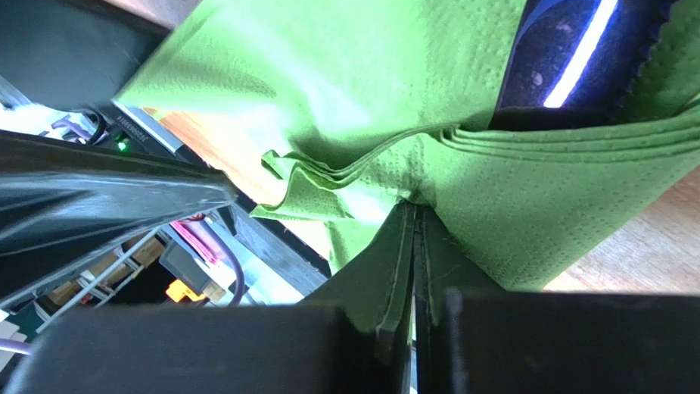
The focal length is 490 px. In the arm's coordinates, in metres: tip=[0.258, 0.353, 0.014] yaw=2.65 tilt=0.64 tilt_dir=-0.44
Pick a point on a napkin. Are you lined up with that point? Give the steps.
Napkin: at (415, 34)
Spot straight below the gripper: (421, 203)
Offset right in the picture ≈ 0.003 m
Offset up in the picture ≈ 0.070 m
Picture right, in the arm's axes = (cos(yaw), sin(yaw)) = (cos(2.65), sin(2.65)) = (-0.882, 0.472)
Picture up, in the arm's axes = (-sin(yaw), cos(yaw)) = (-0.472, -0.882)
Move = offset right × picture right + offset up × picture up = 0.003 × (-0.882, 0.472) + 0.070 × (-0.472, -0.882) = (-0.036, -0.060) m
Target = tip + move = (0.258, 0.353) + (-0.036, -0.060) = (0.222, 0.293) m
Length of the move = √((-0.036)² + (-0.060)²) = 0.070 m
Lined up (within 0.02 m)? 0.070 ≥ 0.02, so no
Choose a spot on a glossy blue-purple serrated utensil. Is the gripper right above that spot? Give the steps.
Glossy blue-purple serrated utensil: at (603, 0)
Spot straight below the gripper: (421, 203)
Offset right in the picture ≈ 0.034 m
Offset up in the picture ≈ 0.089 m
Picture right, in the arm's axes = (cos(yaw), sin(yaw)) = (cos(2.65), sin(2.65)) = (-0.882, 0.472)
Picture up, in the arm's axes = (-sin(yaw), cos(yaw)) = (-0.472, -0.882)
Move = offset right × picture right + offset up × picture up = 0.034 × (-0.882, 0.472) + 0.089 × (-0.472, -0.882) = (-0.072, -0.062) m
Target = tip + move = (0.258, 0.353) + (-0.072, -0.062) = (0.186, 0.291) m
Length of the move = √((-0.072)² + (-0.062)²) = 0.095 m
Lined up (within 0.02 m)? 0.095 ≥ 0.02, so no
